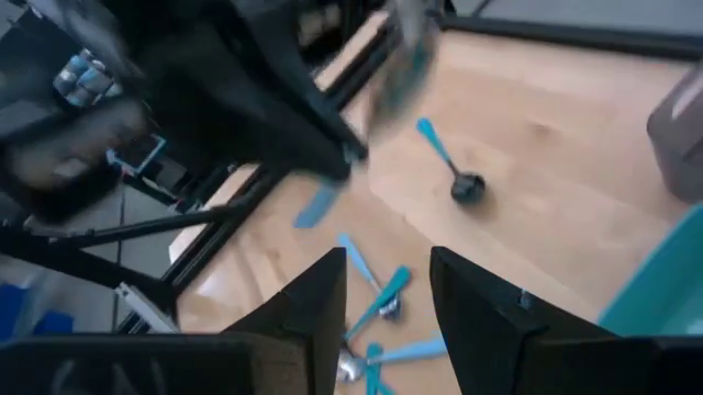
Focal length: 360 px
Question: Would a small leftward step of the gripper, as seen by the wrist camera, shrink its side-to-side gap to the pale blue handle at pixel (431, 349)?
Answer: No

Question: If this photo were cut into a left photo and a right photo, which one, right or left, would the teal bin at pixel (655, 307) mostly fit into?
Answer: Right

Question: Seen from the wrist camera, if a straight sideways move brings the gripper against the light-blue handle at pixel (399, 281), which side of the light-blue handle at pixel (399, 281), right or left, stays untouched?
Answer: Right

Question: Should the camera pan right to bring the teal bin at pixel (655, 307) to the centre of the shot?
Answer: Yes

